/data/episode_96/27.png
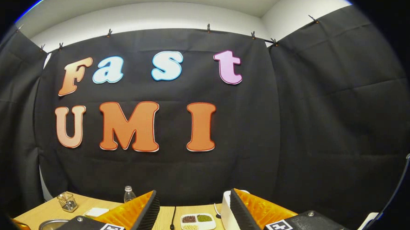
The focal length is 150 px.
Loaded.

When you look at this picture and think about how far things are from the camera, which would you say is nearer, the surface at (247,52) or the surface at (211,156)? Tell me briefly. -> Going with the surface at (211,156).
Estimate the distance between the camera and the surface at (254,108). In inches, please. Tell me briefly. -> Close to 35.3 in.
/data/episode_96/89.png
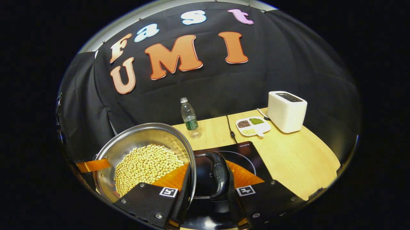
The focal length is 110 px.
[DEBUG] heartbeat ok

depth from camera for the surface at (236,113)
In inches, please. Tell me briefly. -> It's about 28.5 in away.
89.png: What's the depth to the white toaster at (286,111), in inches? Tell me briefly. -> 11.8 in, roughly.
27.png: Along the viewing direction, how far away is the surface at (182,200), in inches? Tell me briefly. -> Maybe 29.1 in.
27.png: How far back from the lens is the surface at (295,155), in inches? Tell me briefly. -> 30.4 in.
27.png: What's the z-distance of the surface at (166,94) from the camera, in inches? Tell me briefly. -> Close to 31.5 in.
